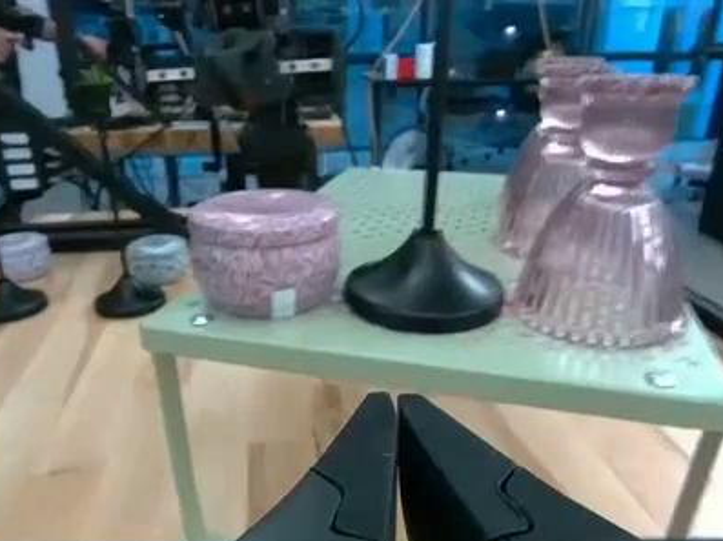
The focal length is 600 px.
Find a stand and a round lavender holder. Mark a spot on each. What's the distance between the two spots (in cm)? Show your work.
Stand: at (423, 292), depth ≈ 23.0 cm
Round lavender holder: at (266, 244), depth ≈ 22.0 cm
Gap in the image plane ≈ 6.1 cm
Depth gap = 23.0 − 22.0 = 1.0 cm
Distance = √(gap in the image plane² + depth gap²) = √(6.1² + 1.0²) = 6.2 cm
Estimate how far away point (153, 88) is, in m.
0.565
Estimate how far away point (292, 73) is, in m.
0.533
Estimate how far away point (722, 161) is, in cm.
320.8
